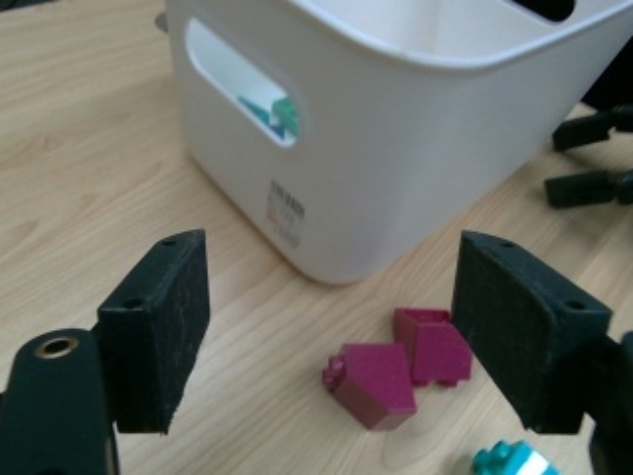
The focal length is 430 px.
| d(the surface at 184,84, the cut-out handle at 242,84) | 8.3 cm |
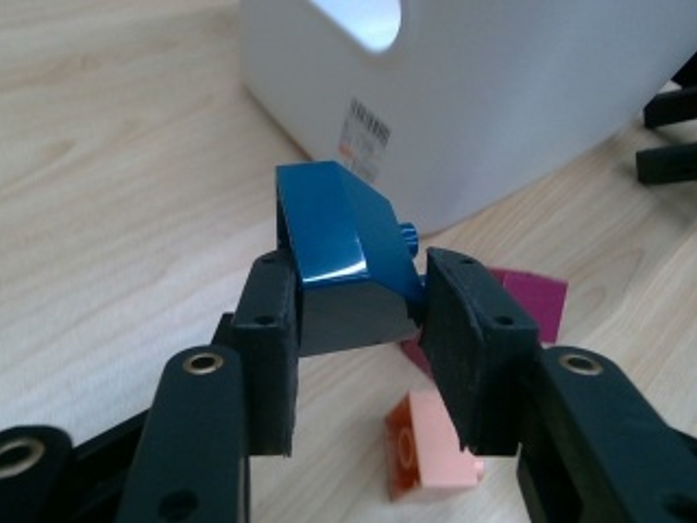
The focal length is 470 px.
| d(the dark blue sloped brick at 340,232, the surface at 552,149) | 19.6 cm |
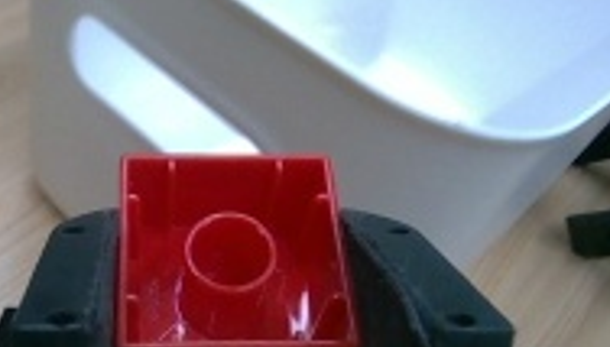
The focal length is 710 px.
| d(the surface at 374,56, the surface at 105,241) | 36.5 cm |
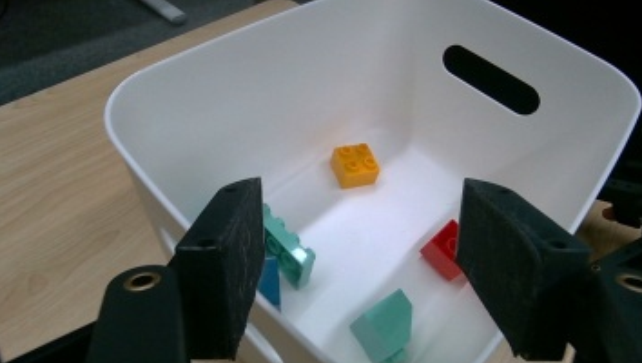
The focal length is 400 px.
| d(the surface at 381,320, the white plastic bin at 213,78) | 17.1 cm |
